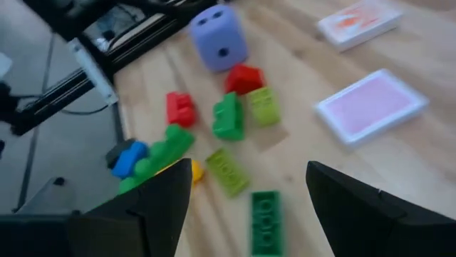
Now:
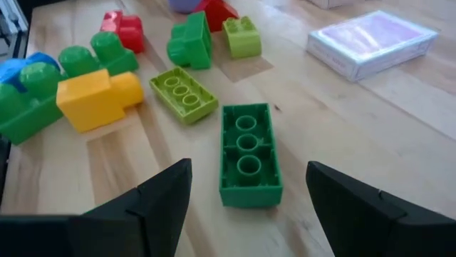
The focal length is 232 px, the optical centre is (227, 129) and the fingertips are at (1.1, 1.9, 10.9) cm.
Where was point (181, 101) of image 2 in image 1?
[226, 178]
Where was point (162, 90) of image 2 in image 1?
[214, 168]
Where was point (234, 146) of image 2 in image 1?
[258, 223]
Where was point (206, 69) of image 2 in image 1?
[241, 140]
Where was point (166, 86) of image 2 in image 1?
[216, 166]
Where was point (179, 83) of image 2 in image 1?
[224, 163]
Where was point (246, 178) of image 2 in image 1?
[265, 248]
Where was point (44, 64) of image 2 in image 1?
[145, 162]
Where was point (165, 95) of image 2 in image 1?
[216, 172]
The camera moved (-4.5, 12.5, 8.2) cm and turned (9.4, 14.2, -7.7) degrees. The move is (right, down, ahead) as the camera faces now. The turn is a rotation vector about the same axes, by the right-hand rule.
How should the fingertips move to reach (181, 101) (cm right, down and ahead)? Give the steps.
In image 1: (226, 178)
Lens distortion: small
Without the rotation = (226, 178) rotated by (-9.4, -14.2, 7.7) degrees = (156, 218)
Shift in y = 218 - 101 = 117 px
Pixels from centre = 218 - 129 = 89 px
Depth = (focal length * move down - pixels from centre * move ahead) / shift = (232 * 12.5 - 89 * 8.2) / 117 = (2900 - 729.8) / 117 = 2170.2 / 117 = 18.5 cm
Right of the camera = (x - centre x) * depth / focal length = (181 - 227) * 18.5 / 232 = -3.7 cm
Down from the camera = (y - centre y) * depth / focal length = (101 - 129) * 18.5 / 232 = -2.2 cm
From the fingertips = (right, down, depth) - fingertips = (-3.7, -2.2, 18.5) - (1.1, 1.9, 10.9) = (-4.8, -4.1, 7.6) cm
Between the fingers? no
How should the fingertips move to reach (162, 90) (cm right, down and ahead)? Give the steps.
In image 1: (214, 168)
Lens distortion: small
Without the rotation = (214, 168) rotated by (-9.4, -14.2, 7.7) degrees = (144, 205)
Shift in y = 205 - 90 = 115 px
Pixels from centre = 205 - 129 = 76 px
Depth = (focal length * move down - pixels from centre * move ahead) / shift = (232 * 12.5 - 76 * 8.2) / 115 = (2900 - 623.2) / 115 = 2276.8 / 115 = 19.8 cm
Right of the camera = (x - centre x) * depth / focal length = (162 - 227) * 19.8 / 232 = -5.5 cm
Down from the camera = (y - centre y) * depth / focal length = (90 - 129) * 19.8 / 232 = -3.3 cm
From the fingertips = (right, down, depth) - fingertips = (-5.5, -3.3, 19.8) - (1.1, 1.9, 10.9) = (-6.6, -5.2, 8.9) cm
Between the fingers? no
